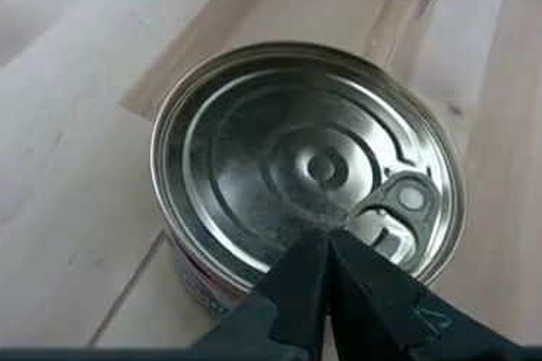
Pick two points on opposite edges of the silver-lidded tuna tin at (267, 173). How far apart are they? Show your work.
True size ≈ 8.1 cm
Edges: (155, 190), (453, 147)
Apparent size = sqrt((453 - 155)^2 + (190 - 147)^2) = 301 px
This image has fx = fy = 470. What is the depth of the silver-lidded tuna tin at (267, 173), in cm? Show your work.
Depth = focal length * true size / apparent size = 470 * 8.1 / 301 = 12.6 cm
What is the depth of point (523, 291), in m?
0.161
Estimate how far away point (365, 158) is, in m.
0.127
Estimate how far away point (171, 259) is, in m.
0.144
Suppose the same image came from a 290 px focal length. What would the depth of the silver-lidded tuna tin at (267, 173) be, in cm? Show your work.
Depth = focal length * true size / apparent size = 290 * 8.1 / 301 = 7.8 cm
